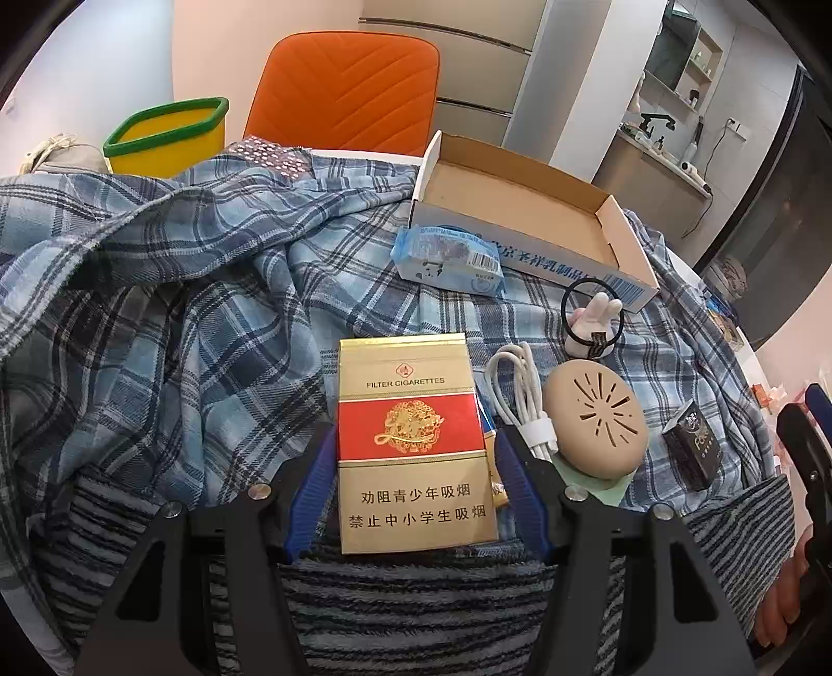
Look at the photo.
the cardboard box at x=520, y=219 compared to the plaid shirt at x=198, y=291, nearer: plaid shirt
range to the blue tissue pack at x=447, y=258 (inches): 8.1
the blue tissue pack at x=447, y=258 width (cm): 4.2
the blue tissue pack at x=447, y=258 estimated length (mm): 76
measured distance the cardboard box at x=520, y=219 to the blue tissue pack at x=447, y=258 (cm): 15.1
